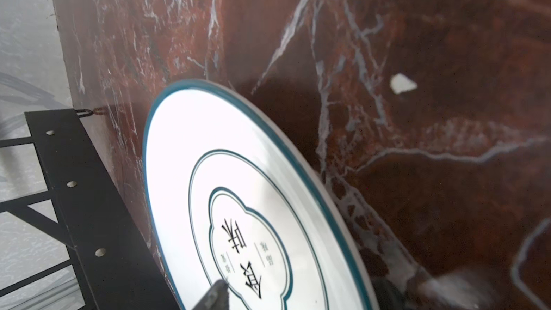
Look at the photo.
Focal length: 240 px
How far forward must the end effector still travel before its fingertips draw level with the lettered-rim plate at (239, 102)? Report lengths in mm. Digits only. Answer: 26
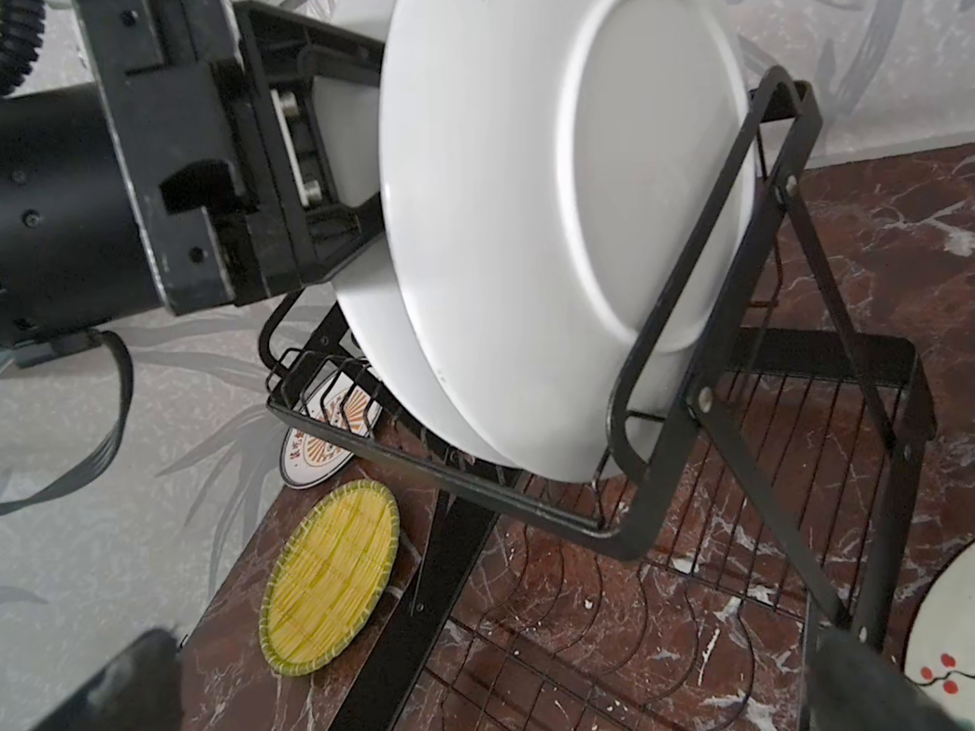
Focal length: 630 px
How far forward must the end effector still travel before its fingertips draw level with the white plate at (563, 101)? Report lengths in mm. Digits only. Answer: 114
